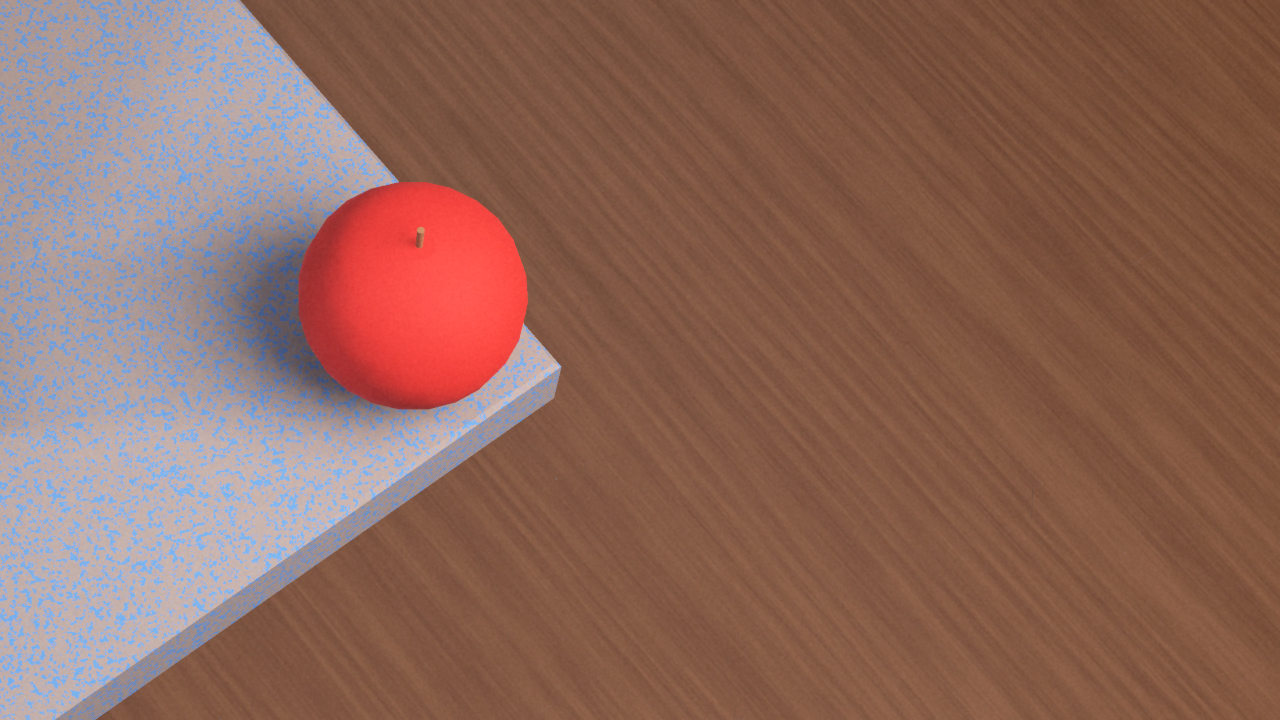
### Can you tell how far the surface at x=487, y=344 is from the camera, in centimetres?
~91.0cm

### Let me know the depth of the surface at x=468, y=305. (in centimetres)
~90.1cm

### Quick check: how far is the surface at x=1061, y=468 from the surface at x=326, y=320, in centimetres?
~122.2cm

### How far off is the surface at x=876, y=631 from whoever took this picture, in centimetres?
~197.1cm

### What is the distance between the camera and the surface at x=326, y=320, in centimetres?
~90.6cm

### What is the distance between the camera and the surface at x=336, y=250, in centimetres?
~90.6cm

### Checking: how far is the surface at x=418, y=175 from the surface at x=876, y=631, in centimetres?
~49.4cm

